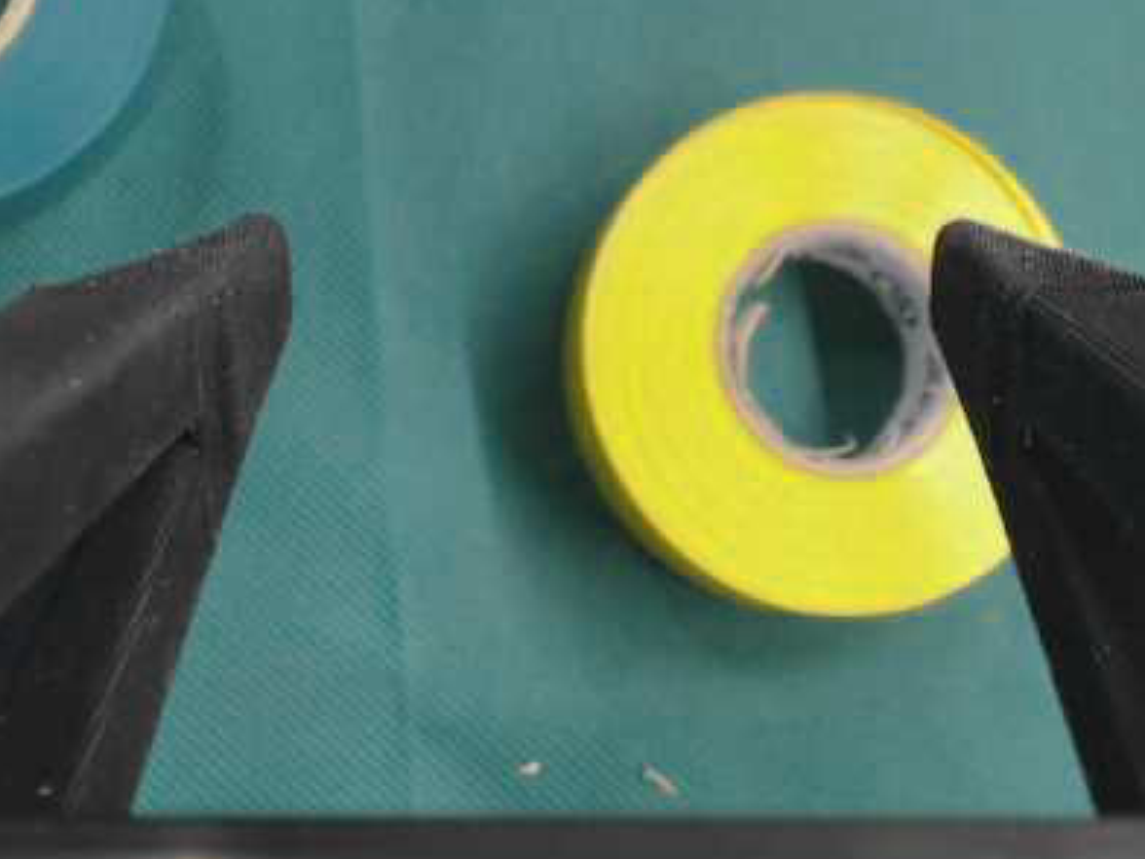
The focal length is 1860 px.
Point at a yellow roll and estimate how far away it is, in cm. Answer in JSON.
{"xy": [839, 179], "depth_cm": 26.6}
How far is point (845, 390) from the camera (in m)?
0.28
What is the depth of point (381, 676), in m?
0.26
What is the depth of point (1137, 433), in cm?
11.9
